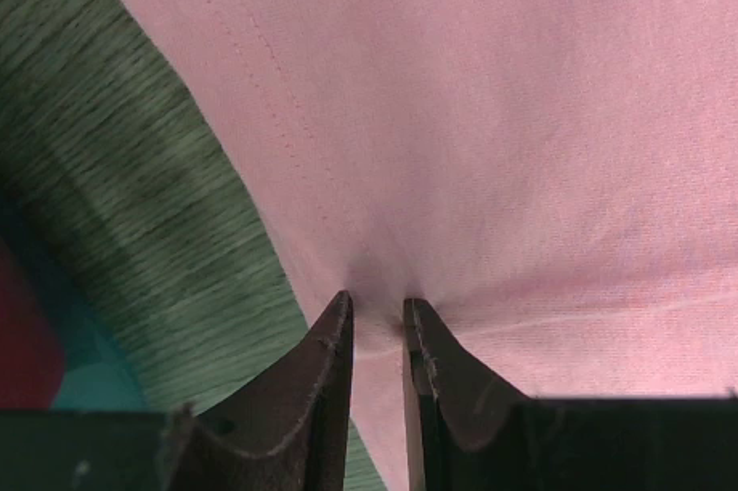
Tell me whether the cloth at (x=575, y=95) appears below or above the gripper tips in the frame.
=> above
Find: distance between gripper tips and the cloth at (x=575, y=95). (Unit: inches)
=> 2.5 in
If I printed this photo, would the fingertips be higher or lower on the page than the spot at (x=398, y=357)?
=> higher
